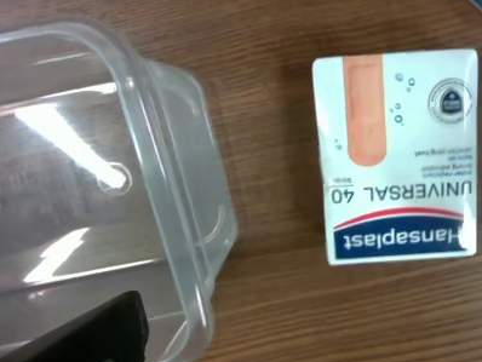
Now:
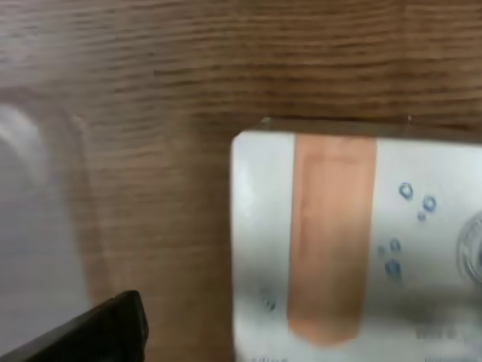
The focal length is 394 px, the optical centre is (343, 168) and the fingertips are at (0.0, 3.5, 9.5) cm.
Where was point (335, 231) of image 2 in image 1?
[367, 101]
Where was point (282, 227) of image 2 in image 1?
[341, 103]
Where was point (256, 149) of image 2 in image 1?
[324, 66]
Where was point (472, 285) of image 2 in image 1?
[439, 122]
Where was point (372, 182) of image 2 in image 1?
[382, 74]
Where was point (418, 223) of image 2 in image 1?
[407, 93]
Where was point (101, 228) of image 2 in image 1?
[230, 141]
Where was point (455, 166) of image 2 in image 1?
[422, 61]
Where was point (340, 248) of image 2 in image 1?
[371, 110]
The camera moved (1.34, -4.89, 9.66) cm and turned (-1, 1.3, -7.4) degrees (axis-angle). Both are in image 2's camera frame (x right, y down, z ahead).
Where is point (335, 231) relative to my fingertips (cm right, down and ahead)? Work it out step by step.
Same point in image 1: (367, 101)
Lens distortion: small
Corrected for the turn = (367, 101) rotated by (1, -1.3, 7.4) degrees = (367, 97)
Disparity in y = 97 - 231 = -134 px
Pixels from centre = 97 - 168 = -71 px
Depth = (focal length * move down - pixels from centre * move ahead) / disparity = (394 * (-4.89) - (-71) * 9.66) / (-134) = (-1926.66 - (-685.86)) / (-134) = -1240.8 / (-134) = 9.3 cm
Right of the camera = (x - centre x) * depth / focal length = (335 - 343) * 9.3 / 394 = -0.2 cm
Down from the camera = (y - centre y) * depth / focal length = (231 - 168) * 9.3 / 394 = 1.5 cm
From the fingertips = (right, down, depth) - fingertips = (-0.2, 1.5, 9.3) - (0.0, 3.5, 9.5) = (-0.2, -2.0, -0.2) cm
Would closing now pinch that exact spot? no
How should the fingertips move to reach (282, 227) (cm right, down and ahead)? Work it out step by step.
Same point in image 1: (341, 103)
Lens distortion: small
Corrected for the turn = (341, 103) rotated by (1, -1.3, 7.4) degrees = (341, 96)
Disparity in y = 96 - 227 = -131 px
Pixels from centre = 96 - 168 = -72 px
Depth = (focal length * move down - pixels from centre * move ahead) / disparity = (394 * (-4.89) - (-72) * 9.66) / (-131) = (-1926.66 - (-695.52)) / (-131) = -1231.14 / (-131) = 9.4 cm
Right of the camera = (x - centre x) * depth / focal length = (282 - 343) * 9.4 / 394 = -1.5 cm
Down from the camera = (y - centre y) * depth / focal length = (227 - 168) * 9.4 / 394 = 1.4 cm
From the fingertips = (right, down, depth) - fingertips = (-1.5, 1.4, 9.4) - (0.0, 3.5, 9.5) = (-1.5, -2.1, -0.1) cm
Would closing now pinch that exact spot? no
